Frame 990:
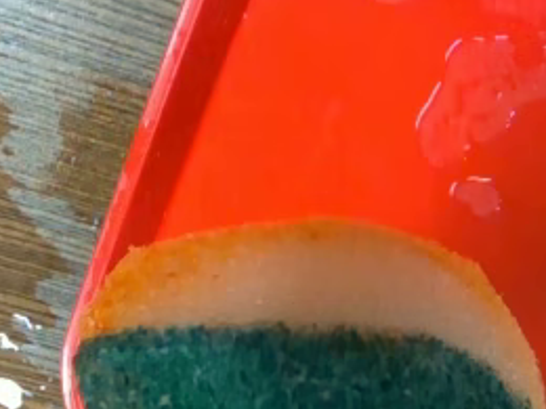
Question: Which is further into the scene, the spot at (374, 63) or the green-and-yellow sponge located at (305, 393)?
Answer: The spot at (374, 63).

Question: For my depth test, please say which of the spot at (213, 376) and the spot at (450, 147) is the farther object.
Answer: The spot at (450, 147).

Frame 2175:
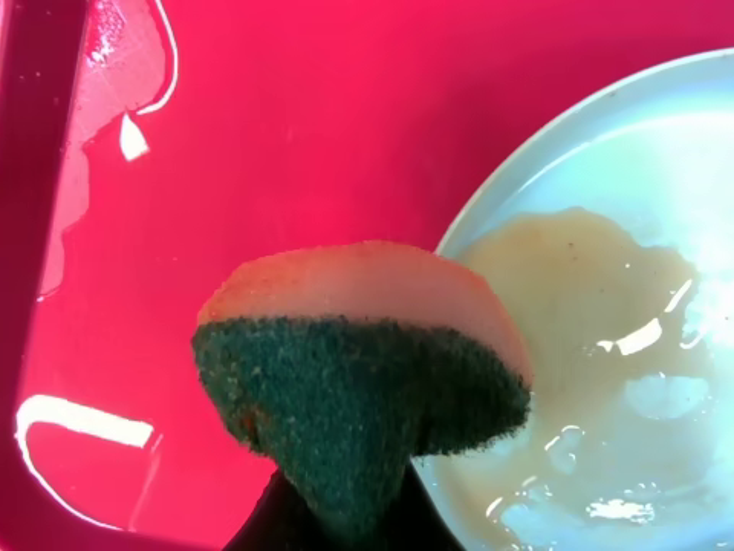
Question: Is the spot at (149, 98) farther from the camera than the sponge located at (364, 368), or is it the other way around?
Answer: The spot at (149, 98).

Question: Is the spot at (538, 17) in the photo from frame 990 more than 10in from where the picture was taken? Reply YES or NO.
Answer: NO.

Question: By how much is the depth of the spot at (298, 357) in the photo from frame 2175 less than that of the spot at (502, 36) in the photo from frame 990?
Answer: 4.3in.

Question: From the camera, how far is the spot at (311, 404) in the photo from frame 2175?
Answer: 2.6in.

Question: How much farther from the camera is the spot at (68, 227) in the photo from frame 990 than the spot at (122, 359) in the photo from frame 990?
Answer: 4.5in.

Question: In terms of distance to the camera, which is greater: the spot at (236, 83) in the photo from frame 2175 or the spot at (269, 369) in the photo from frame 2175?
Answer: The spot at (236, 83) in the photo from frame 2175.

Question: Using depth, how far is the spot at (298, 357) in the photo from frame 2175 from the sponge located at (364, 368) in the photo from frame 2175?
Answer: 0.4in.

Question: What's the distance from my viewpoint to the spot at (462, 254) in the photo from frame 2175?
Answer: 5.7in.

